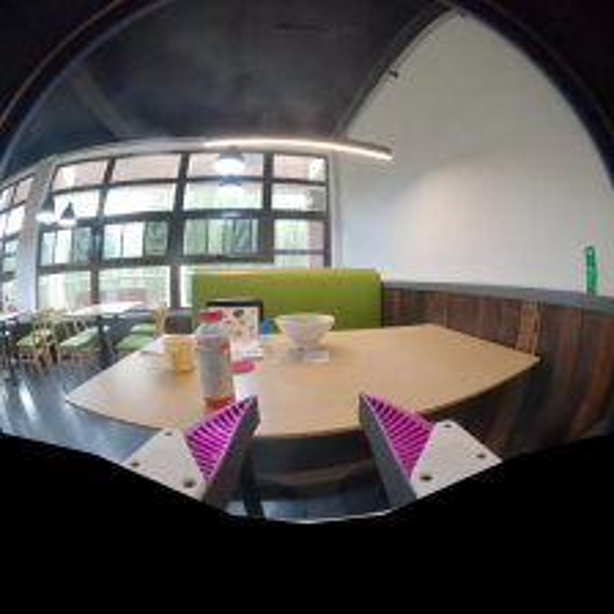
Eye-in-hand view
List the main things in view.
Table, bottle, cup, bowl, bench, chairs, windows, hanging lamps, gripper fingers

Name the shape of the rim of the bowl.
Round

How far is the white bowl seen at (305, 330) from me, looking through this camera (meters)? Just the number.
0.75

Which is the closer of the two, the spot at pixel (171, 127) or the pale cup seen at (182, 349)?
pale cup seen at (182, 349)

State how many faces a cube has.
Six

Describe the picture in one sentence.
A gripper with purple ribbed fingers faces a light wooden table holding a bottle, a yellow cup and a white bowl, with a green-backed bench and large windows behind it.

